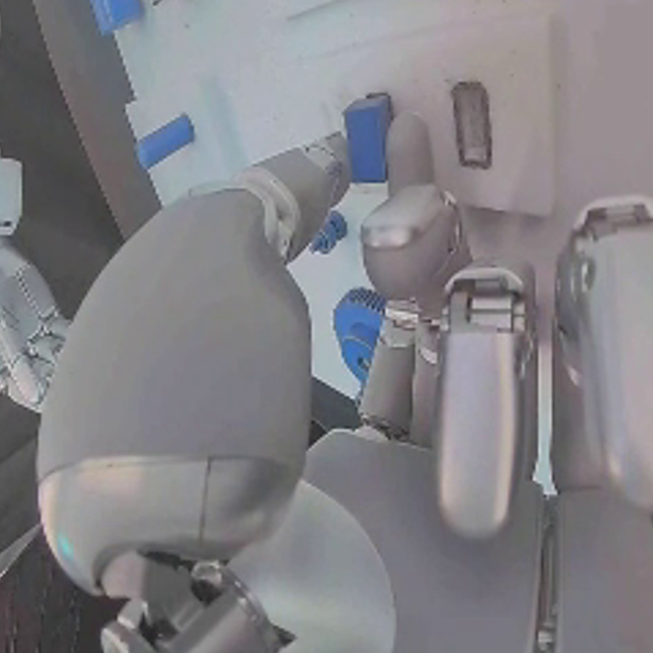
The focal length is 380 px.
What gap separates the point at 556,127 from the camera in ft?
0.300

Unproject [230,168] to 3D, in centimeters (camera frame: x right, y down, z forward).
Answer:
(-6.1, -7.8, 21.7)

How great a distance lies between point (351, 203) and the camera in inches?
7.00

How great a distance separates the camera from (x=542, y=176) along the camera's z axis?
9.9 cm

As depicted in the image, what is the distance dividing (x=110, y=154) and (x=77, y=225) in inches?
27.04

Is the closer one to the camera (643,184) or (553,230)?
(643,184)

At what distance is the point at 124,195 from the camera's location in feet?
1.641

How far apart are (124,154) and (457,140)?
0.444 metres

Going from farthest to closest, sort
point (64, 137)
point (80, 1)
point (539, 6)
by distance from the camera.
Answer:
point (64, 137) → point (80, 1) → point (539, 6)

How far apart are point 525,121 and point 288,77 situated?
0.343ft

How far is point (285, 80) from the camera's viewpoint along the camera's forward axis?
151 mm

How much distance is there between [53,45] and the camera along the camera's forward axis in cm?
43.3

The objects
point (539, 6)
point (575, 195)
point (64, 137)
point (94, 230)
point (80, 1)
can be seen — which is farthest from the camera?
point (94, 230)

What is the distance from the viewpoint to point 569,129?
0.090 metres

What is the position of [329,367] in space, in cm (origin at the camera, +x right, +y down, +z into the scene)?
(0.2, 2.7, 30.1)

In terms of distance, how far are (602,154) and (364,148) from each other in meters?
0.079

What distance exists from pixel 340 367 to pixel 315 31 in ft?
0.658

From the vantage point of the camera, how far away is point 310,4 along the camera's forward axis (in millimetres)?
115

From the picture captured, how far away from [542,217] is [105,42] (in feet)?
1.329

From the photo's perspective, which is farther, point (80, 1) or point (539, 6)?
point (80, 1)

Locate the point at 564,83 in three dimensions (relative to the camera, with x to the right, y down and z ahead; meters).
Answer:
(0.070, -0.054, 0.083)

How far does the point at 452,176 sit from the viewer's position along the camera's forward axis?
12.1 centimetres

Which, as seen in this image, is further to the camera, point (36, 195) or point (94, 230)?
point (94, 230)
